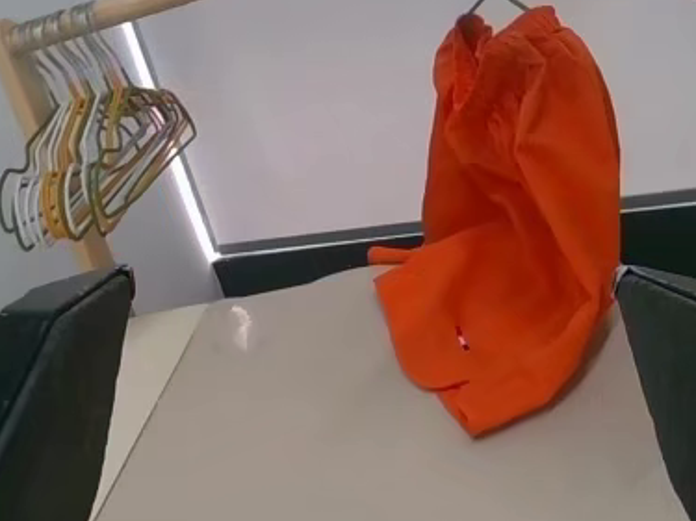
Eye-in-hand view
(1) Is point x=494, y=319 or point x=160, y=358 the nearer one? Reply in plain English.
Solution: Weighing point x=494, y=319 against point x=160, y=358 for camera distance, the nearer is point x=494, y=319.
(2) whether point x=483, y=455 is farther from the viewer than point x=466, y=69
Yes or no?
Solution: no
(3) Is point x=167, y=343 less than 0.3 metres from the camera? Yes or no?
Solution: no
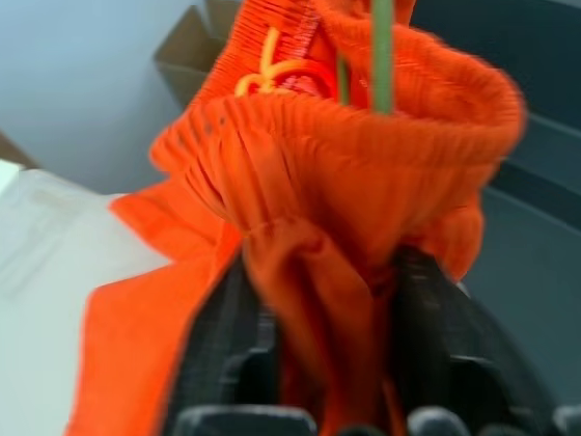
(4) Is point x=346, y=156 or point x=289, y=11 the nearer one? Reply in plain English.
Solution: Weighing point x=346, y=156 against point x=289, y=11 for camera distance, the nearer is point x=346, y=156.
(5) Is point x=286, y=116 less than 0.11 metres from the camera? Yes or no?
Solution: yes
